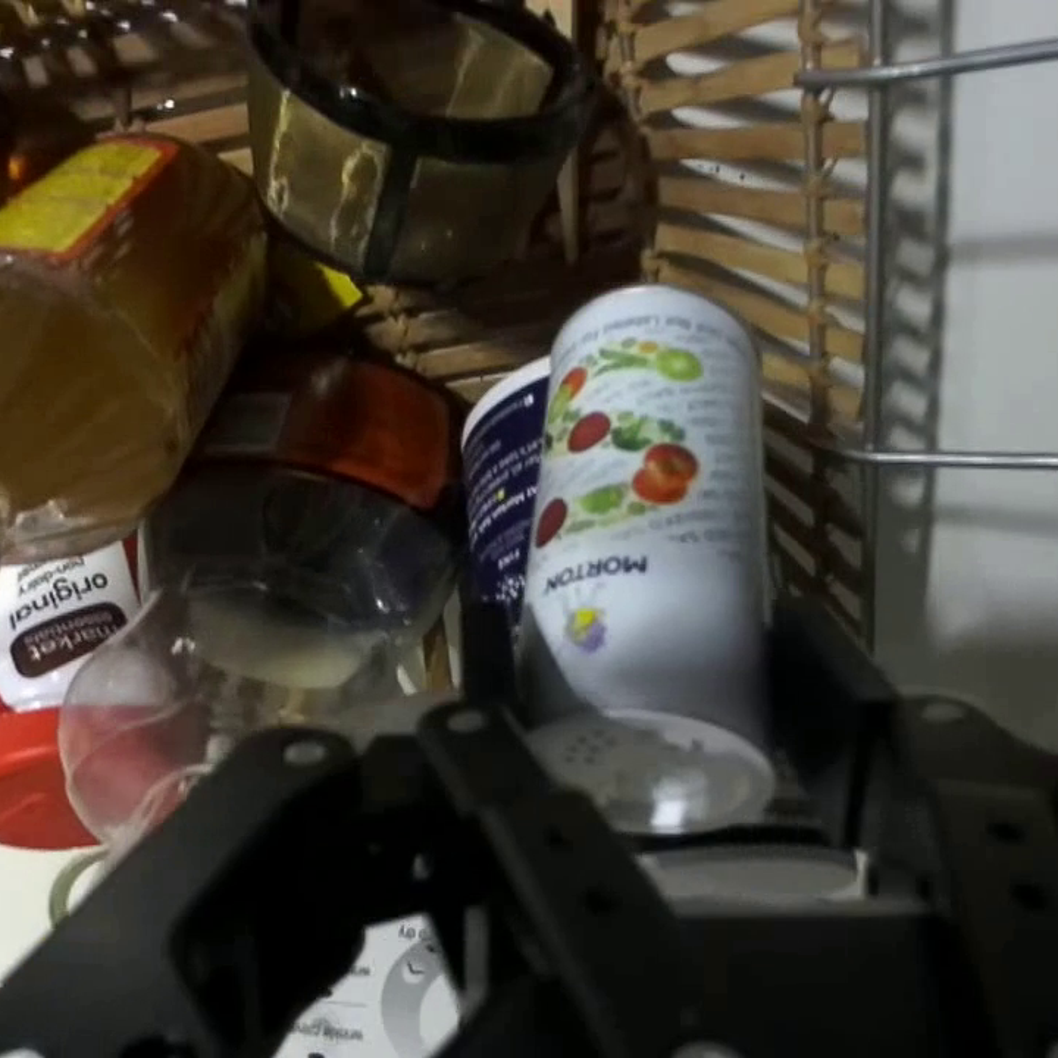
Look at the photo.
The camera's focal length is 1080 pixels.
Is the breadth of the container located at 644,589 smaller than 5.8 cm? Yes.
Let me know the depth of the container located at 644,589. 16.1 cm.
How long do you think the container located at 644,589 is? 9.7 cm.
